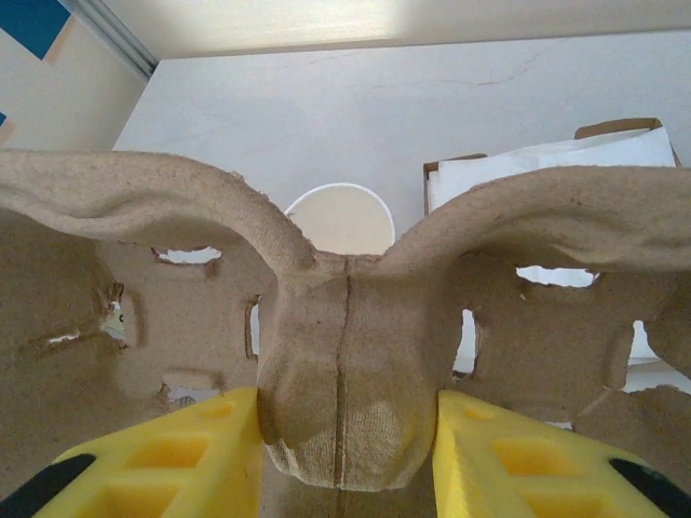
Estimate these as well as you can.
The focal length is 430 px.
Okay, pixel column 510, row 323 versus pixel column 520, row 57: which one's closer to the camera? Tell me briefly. The nearer one is pixel column 510, row 323.
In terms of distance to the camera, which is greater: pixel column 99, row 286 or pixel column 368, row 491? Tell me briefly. The more distant is pixel column 99, row 286.
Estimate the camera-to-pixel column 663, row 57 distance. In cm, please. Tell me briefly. That's 44.1 cm.
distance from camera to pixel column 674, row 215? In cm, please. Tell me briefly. The camera is 6.9 cm from pixel column 674, row 215.
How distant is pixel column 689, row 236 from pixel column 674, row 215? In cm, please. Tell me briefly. Looks like 0.6 cm.
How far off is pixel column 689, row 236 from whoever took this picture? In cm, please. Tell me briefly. It's 7.2 cm away.
